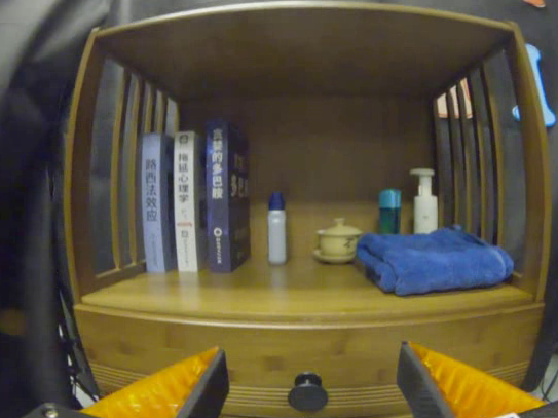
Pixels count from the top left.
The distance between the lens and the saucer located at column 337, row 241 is 55.2 centimetres.
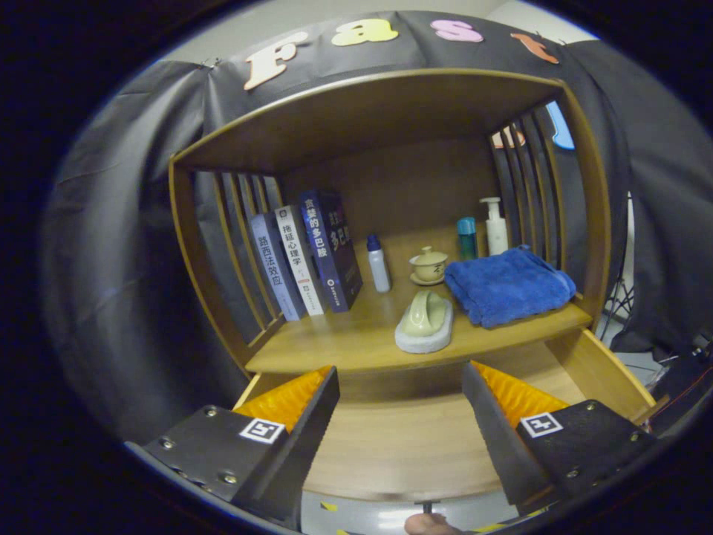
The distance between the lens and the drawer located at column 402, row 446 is 24.3 centimetres.
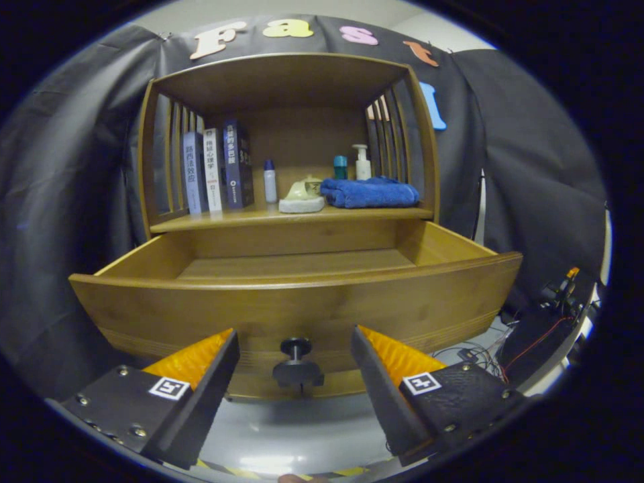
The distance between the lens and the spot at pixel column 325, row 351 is 16.6 centimetres.
